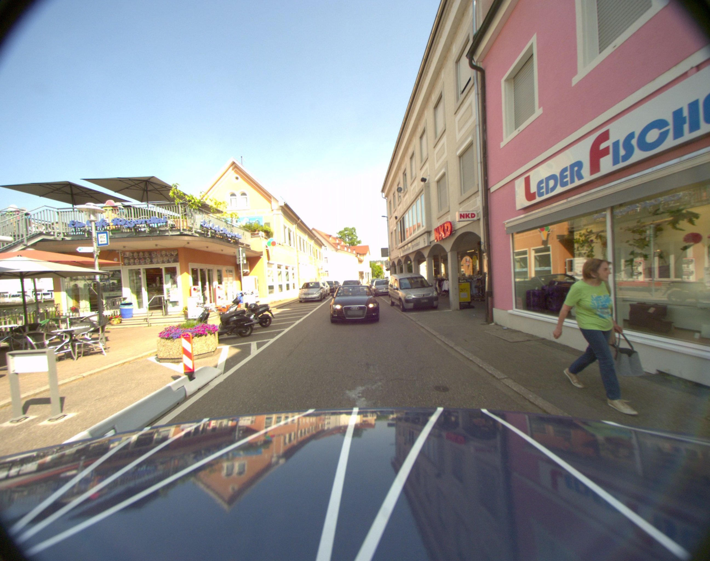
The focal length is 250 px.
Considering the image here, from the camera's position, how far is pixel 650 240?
4.07m

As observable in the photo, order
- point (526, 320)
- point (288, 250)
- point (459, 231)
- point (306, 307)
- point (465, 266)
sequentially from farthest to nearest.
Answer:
point (288, 250), point (465, 266), point (306, 307), point (459, 231), point (526, 320)

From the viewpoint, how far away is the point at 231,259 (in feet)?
51.2

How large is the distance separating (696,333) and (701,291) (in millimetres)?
628

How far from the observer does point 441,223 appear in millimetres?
11144

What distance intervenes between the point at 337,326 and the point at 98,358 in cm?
655

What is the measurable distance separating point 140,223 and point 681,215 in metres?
15.3

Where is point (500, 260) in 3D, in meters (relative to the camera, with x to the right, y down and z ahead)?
(3.98, -0.64, 6.87)

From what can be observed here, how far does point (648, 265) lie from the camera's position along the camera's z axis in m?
4.20

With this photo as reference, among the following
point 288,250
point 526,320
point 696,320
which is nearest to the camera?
point 696,320

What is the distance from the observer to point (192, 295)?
11.3 m

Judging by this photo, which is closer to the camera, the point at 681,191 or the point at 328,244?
the point at 681,191

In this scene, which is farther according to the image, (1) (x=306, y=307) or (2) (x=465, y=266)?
(2) (x=465, y=266)

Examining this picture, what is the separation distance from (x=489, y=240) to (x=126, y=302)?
14.9 meters

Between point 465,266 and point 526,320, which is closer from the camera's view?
point 526,320

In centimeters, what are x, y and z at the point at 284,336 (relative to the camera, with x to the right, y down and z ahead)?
(-225, 168, 783)

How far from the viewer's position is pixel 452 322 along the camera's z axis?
8.67m

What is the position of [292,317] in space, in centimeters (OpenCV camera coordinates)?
(-307, 164, 1207)

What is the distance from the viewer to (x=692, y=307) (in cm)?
370

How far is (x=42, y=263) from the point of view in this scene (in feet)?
24.5

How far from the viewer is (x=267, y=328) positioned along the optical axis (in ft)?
28.8

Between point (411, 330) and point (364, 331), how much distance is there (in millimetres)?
1499

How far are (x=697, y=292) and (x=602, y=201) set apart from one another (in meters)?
1.83
